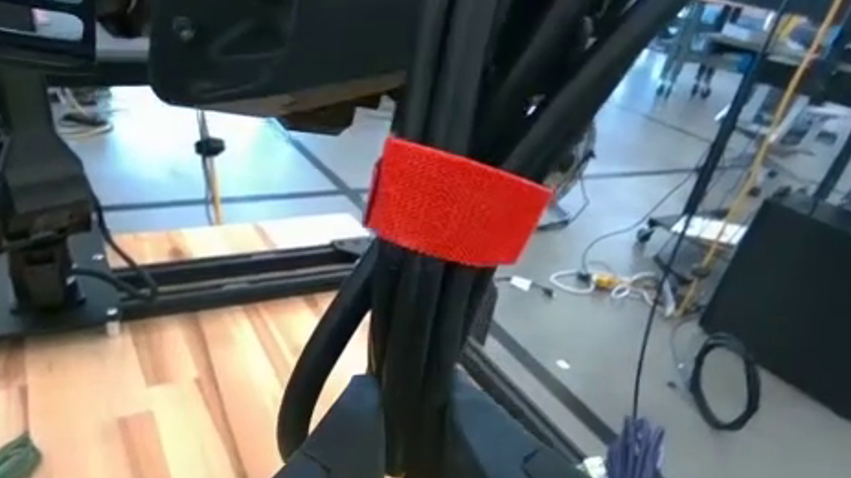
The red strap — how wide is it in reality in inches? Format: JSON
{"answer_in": 0.6}
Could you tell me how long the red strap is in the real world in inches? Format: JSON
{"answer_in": 1.0}
